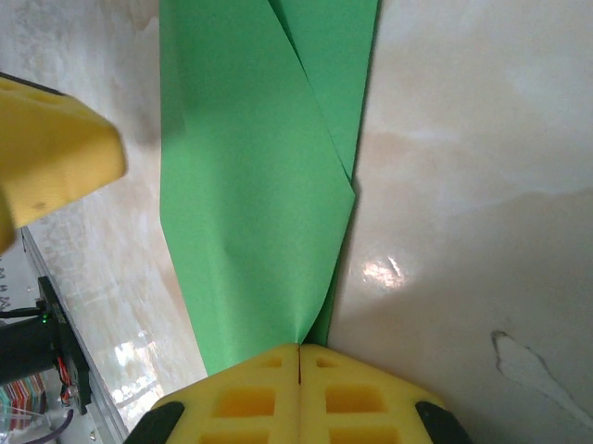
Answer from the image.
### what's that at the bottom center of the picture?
yellow gripper fingers

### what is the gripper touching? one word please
paper

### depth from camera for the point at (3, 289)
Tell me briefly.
Somewhere near 64.1 cm.

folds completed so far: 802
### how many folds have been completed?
802 folds have been completed so far.

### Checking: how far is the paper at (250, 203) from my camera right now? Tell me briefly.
It's roughly 9.5 cm from the lens.

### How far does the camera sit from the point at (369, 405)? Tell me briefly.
Approximately 7.1 cm.

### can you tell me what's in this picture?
yellow gripper fingers are at the end of a folded piece of green paper lying on a shiny, marble-look surface, with another yellow part and some black equipment off to the left.

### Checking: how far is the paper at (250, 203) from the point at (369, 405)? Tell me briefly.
Straight line: 5.4 cm.

